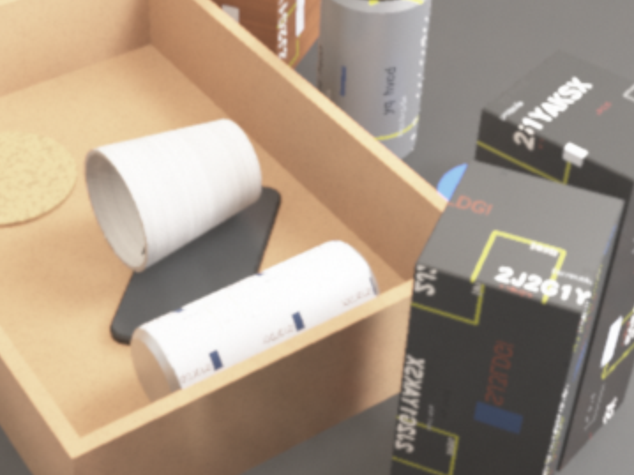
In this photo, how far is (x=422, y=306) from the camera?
518 mm

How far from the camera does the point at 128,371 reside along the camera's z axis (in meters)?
0.726

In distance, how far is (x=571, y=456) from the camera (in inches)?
27.27

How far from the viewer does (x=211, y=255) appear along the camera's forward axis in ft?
2.587

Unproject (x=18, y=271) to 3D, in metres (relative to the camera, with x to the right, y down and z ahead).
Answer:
(-0.181, 0.020, 0.784)

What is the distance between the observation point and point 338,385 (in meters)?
0.687

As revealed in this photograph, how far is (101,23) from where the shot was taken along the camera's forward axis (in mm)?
933

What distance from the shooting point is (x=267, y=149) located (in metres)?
0.876

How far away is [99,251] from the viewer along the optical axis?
2.622ft

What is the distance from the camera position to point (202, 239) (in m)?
0.799

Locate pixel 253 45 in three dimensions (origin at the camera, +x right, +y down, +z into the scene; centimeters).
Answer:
(-4.1, -12.5, 84.6)

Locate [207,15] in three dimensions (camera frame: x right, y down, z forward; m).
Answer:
(-0.074, -0.150, 0.876)
